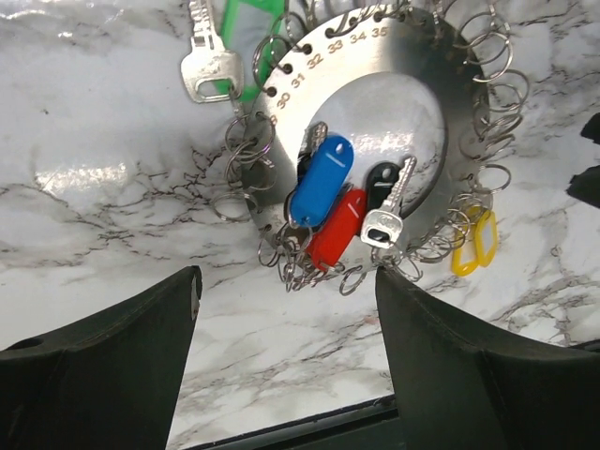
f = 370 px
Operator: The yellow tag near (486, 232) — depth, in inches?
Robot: Roughly 9.3 in
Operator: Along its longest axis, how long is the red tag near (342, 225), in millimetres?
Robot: Roughly 48 mm
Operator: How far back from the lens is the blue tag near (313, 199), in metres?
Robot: Roughly 0.183 m
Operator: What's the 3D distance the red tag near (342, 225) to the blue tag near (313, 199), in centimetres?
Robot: Roughly 2.3 cm
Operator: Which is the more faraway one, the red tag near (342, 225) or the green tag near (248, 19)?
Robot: The red tag
